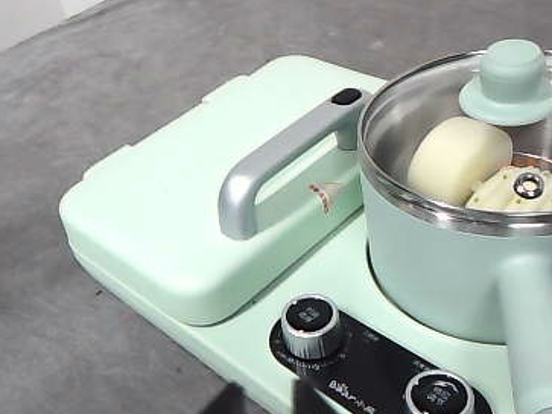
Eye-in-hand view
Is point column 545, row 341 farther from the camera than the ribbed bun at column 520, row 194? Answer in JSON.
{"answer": false}
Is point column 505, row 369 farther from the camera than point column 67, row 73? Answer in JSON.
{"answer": false}
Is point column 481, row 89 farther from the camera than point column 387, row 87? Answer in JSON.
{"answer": false}
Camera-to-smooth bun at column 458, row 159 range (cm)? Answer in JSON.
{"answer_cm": 39}
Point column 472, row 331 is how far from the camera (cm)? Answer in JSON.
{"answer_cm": 37}
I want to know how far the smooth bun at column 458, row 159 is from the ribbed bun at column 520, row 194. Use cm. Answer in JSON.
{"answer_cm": 5}
